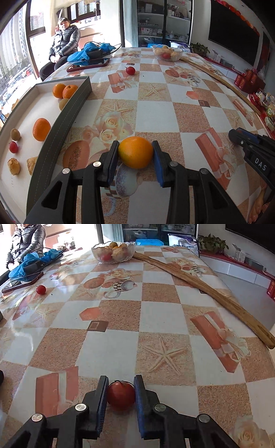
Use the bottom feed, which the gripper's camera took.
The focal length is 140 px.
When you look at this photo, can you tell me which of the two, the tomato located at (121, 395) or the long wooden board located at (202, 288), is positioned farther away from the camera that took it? The long wooden board
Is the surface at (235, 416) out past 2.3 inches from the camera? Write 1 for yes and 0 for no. 1
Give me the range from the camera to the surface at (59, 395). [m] 0.113 metres
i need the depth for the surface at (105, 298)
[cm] 22.3 centimetres
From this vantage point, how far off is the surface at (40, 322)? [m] 0.186 metres
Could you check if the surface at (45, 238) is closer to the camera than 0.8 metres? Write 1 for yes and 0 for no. 0
